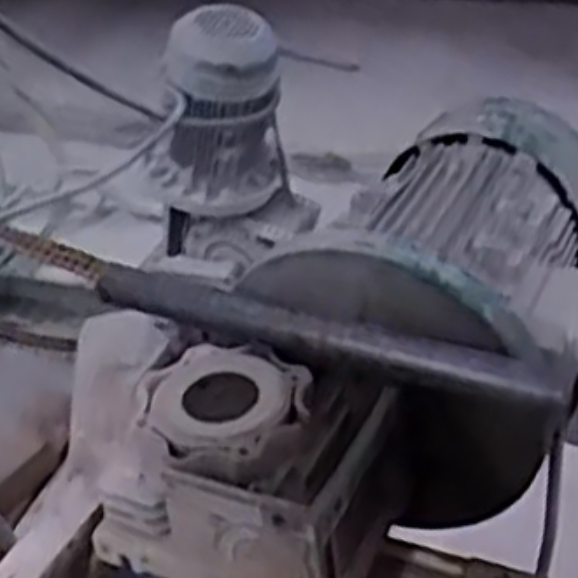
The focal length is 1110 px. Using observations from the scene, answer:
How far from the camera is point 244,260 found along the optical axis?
5.203 ft

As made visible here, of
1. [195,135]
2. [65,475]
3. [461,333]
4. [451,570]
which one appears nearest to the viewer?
[461,333]

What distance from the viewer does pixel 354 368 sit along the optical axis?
1.858ft

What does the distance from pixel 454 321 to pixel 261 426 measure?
109 millimetres

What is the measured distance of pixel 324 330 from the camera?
1.875 ft

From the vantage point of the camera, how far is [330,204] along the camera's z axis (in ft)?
8.197

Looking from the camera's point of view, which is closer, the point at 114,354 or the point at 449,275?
the point at 449,275

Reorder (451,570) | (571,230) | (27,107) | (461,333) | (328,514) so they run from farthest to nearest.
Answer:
(27,107) → (571,230) → (451,570) → (461,333) → (328,514)

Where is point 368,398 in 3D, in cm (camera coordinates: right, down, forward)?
(4.0, 5.6, 56.4)

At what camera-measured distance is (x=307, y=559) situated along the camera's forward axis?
0.510m

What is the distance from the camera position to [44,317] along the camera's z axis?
2014 millimetres

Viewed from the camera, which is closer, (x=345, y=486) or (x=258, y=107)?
(x=345, y=486)

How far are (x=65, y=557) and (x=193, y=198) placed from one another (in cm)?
97.2

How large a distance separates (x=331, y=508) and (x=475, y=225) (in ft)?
0.689

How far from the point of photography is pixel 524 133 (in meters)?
0.720

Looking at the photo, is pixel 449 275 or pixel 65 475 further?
pixel 65 475

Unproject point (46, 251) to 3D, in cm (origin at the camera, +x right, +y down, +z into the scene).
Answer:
(-33.3, -5.2, 151.0)

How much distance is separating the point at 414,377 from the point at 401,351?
1.5 centimetres

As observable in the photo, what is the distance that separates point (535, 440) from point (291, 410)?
14.5 cm

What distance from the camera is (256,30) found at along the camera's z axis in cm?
142.2

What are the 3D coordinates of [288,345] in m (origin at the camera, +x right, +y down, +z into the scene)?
(-0.001, 0.030, 0.584)

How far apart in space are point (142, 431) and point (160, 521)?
4.9cm

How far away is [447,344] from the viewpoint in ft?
1.826
